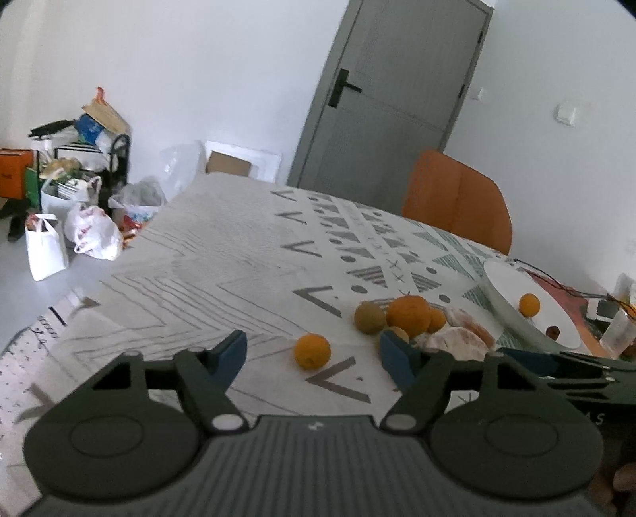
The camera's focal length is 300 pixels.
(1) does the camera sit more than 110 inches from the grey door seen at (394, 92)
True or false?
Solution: False.
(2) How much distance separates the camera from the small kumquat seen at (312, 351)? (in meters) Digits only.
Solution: 0.180
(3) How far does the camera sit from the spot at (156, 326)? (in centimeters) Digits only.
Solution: 16.8
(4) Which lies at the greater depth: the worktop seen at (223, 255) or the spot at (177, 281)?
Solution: worktop seen at (223, 255)
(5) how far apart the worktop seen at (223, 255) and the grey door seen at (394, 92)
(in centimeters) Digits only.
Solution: 159.7
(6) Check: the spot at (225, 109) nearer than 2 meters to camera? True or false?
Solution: True.
